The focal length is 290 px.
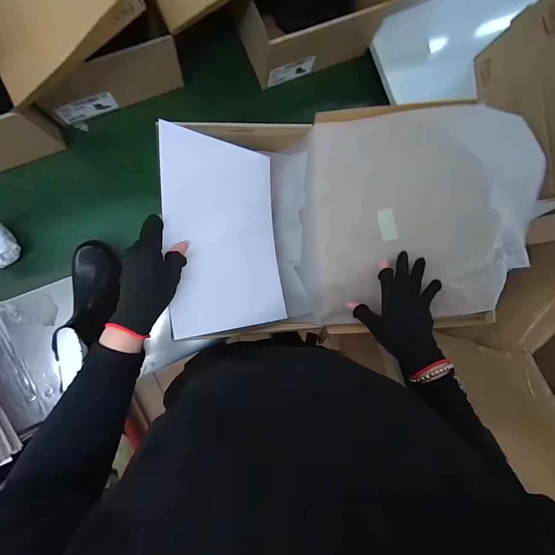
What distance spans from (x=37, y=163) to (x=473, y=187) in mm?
786

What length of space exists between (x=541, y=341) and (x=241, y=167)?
51.7cm

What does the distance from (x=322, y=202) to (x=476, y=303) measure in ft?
0.952

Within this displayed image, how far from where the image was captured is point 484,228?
428mm

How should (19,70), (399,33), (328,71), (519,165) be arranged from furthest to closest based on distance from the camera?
1. (399,33)
2. (328,71)
3. (19,70)
4. (519,165)

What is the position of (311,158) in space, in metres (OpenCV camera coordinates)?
(0.060, -0.208, 0.504)

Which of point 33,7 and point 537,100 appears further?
point 537,100

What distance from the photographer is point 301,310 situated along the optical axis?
49.8 centimetres

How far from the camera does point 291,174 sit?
0.527m

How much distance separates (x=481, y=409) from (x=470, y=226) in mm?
368

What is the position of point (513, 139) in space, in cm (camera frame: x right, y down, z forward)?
(34.0, -20.0, 41.9)

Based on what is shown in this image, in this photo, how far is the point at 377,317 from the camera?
0.424m

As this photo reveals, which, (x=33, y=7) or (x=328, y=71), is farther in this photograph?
(x=328, y=71)

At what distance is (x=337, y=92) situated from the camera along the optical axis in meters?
0.704

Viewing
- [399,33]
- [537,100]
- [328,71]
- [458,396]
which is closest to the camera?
[458,396]

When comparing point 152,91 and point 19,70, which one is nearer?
point 19,70

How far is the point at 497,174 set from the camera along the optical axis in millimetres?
414

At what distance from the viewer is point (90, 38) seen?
14.98 inches

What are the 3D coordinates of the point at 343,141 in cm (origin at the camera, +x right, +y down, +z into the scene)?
(10.9, -22.5, 47.6)

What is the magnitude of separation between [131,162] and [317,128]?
0.410 m

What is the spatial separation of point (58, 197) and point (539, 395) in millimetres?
943

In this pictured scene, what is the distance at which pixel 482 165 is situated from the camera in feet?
1.382

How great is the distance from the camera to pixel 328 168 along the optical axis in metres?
0.495
